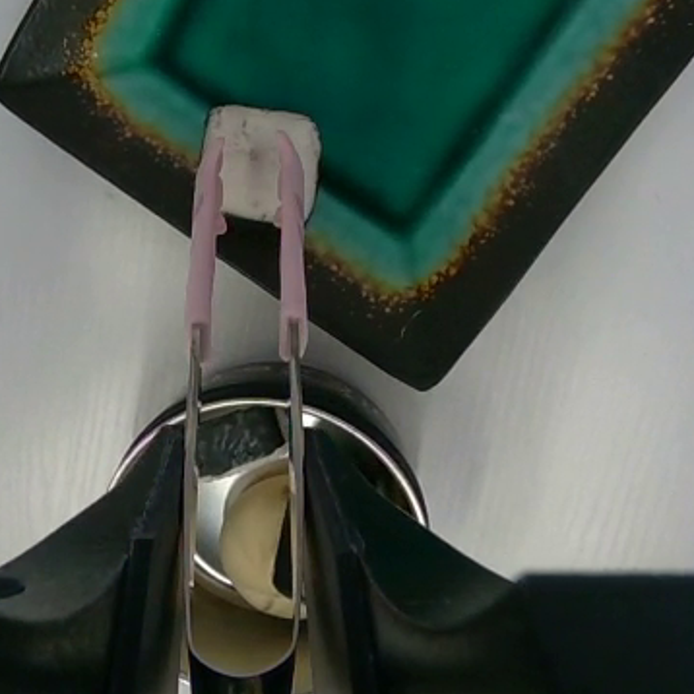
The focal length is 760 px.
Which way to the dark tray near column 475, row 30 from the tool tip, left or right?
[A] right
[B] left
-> [A]
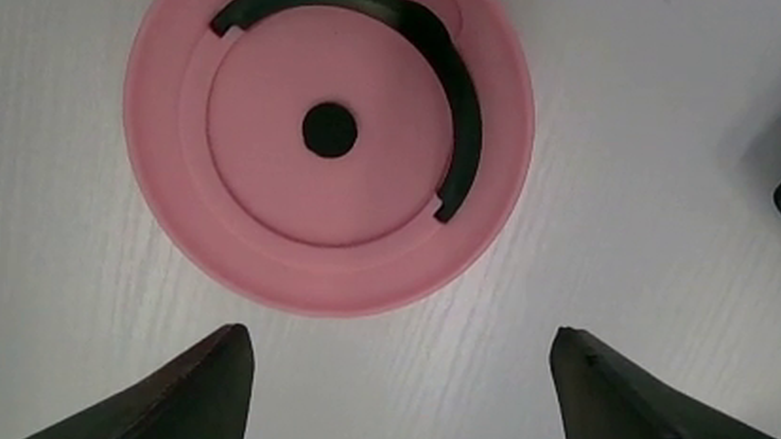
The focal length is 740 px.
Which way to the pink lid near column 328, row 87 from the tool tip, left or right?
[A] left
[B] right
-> [A]
